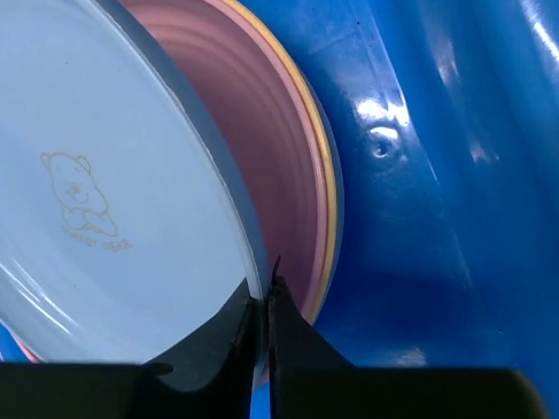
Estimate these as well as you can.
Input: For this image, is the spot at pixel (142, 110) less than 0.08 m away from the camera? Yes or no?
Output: no
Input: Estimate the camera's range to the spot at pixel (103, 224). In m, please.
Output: That's 0.181 m.
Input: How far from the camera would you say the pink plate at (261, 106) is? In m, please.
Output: Close to 0.187 m.
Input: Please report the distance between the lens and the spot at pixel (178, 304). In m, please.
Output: Around 0.178 m.
